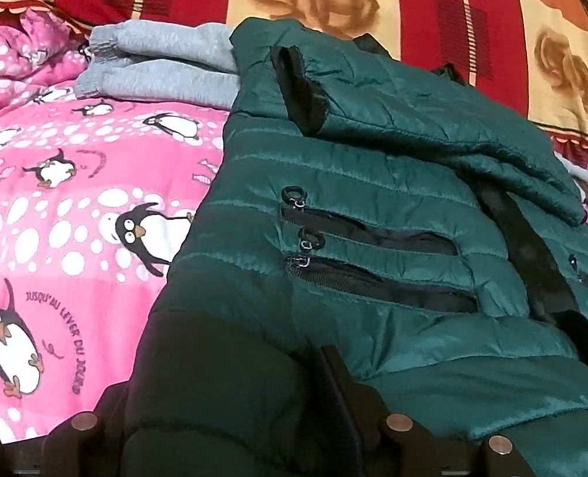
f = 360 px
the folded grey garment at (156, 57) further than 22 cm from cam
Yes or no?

Yes.

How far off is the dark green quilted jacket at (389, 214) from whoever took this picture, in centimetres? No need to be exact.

21 cm.

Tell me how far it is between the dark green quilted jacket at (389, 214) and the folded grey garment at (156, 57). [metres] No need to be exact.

0.37 m.

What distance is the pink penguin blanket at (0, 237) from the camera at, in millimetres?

165 mm.

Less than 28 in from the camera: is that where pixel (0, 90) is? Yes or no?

Yes.

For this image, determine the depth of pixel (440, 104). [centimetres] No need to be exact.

30 cm.

